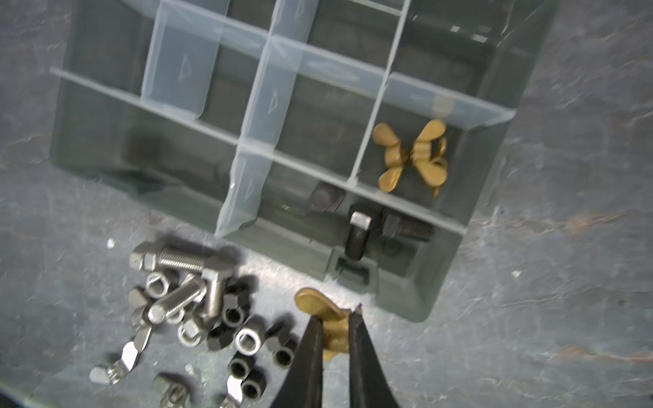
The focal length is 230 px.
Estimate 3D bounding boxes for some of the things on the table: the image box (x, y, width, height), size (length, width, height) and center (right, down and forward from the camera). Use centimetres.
1. silver nut: [201, 256, 34, 25], [2.4, 1.5, 2.4], [-9.4, 5.1, 21.3] cm
2. black nut: [222, 287, 28, 41], [4.0, 2.2, 2.1], [-8.2, 8.7, 21.7] cm
3. silver nut: [178, 313, 30, 34], [3.7, 2.3, 2.4], [-12.4, 11.1, 22.6] cm
4. black nut: [206, 324, 29, 27], [2.0, 1.5, 2.1], [-9.7, 11.4, 22.3] cm

